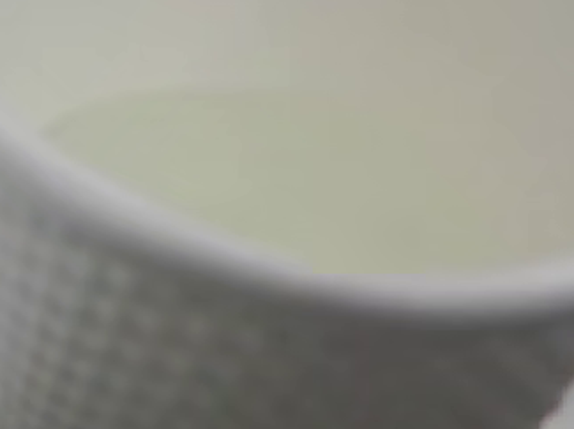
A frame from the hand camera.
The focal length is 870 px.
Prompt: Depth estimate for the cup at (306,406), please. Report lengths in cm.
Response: 6.4cm

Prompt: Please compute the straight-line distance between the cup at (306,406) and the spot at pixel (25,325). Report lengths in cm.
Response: 2.3cm

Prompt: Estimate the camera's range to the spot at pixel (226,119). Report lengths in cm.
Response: 12.9cm

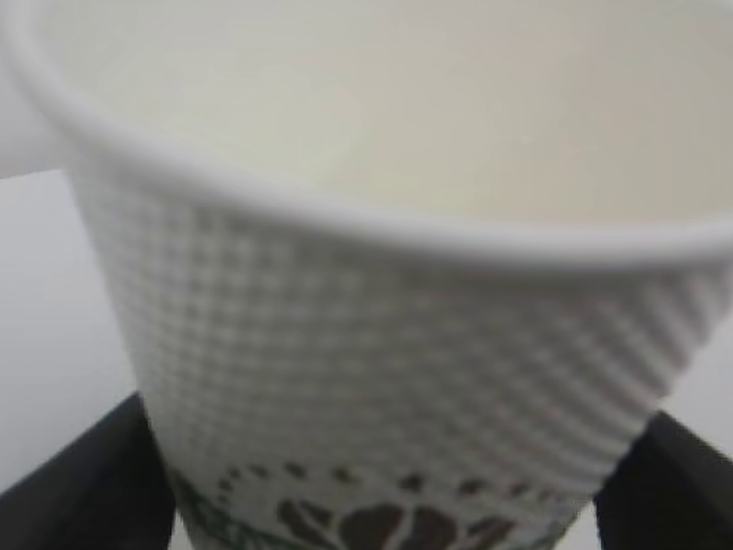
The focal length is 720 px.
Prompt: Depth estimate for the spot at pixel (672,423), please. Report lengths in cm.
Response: 10.5cm

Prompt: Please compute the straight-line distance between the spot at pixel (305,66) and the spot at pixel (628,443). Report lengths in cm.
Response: 7.5cm

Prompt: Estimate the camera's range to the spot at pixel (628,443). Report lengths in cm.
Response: 10.4cm

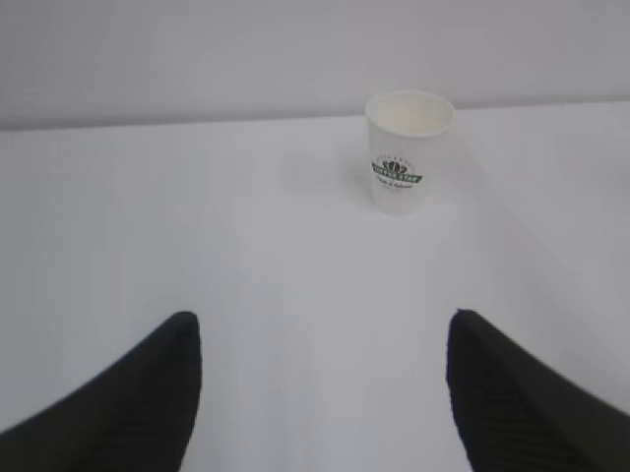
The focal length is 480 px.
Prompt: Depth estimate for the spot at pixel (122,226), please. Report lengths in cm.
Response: 53.8cm

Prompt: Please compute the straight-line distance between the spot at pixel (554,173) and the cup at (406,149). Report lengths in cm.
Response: 24.9cm

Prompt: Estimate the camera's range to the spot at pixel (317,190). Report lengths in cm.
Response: 58.6cm

